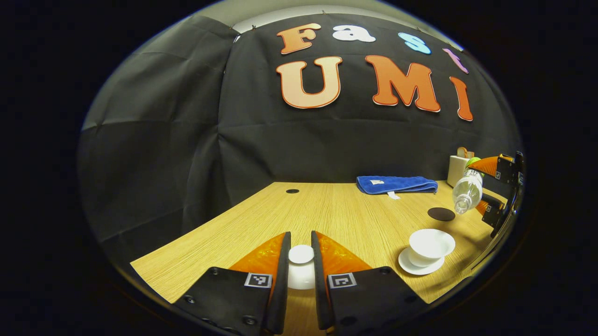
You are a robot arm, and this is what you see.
[INFO] far object the folded blue cloth at (397, 184) vs the white teacup lid at (300, 267): The folded blue cloth
[INFO] distance camera to the wooden table at (326, 214): 15.2 in
[INFO] estimated depth of the surface at (333, 269): 3.2 in
[INFO] sensor-to-surface at (367, 78) distance: 19.3 in
[INFO] depth to the surface at (284, 156): 26.8 in
[INFO] the surface at (216, 202) z distance from camera: 23.0 in
[INFO] the surface at (384, 123) or the surface at (285, 177) in front: The surface at (384, 123)
[INFO] depth reading for the surface at (339, 187): 24.5 in
